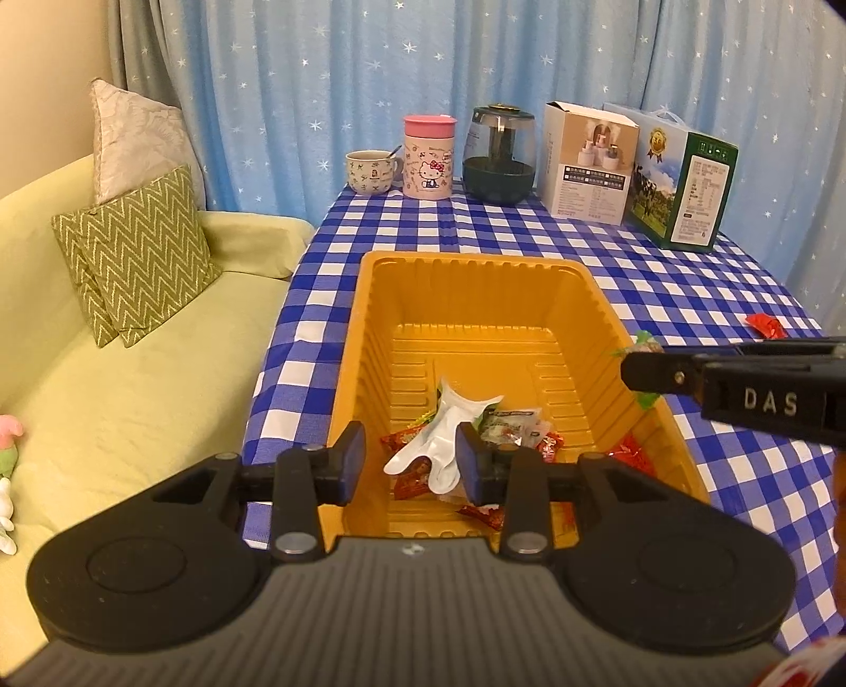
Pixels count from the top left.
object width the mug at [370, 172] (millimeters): 84
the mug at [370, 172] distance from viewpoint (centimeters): 61.3
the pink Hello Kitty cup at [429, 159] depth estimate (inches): 23.4
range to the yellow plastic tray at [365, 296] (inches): 11.7
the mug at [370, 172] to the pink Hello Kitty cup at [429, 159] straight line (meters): 0.098
